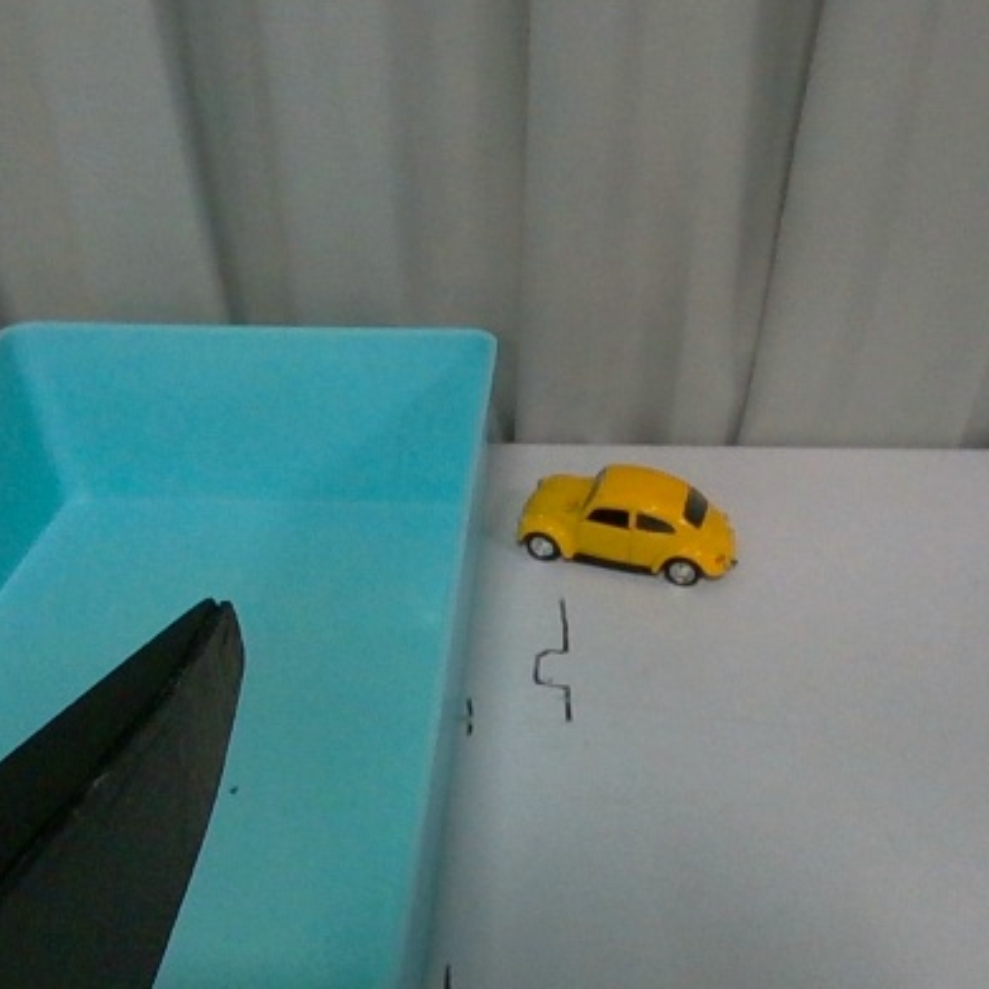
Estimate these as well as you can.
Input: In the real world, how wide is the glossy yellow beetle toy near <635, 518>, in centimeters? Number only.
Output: 4.9
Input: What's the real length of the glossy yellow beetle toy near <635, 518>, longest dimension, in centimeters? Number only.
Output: 10.1
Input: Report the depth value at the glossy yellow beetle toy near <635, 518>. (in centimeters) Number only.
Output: 47.2
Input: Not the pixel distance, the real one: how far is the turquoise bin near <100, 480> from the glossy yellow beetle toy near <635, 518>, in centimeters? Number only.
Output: 28.5
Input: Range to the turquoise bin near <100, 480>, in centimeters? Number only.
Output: 53.5
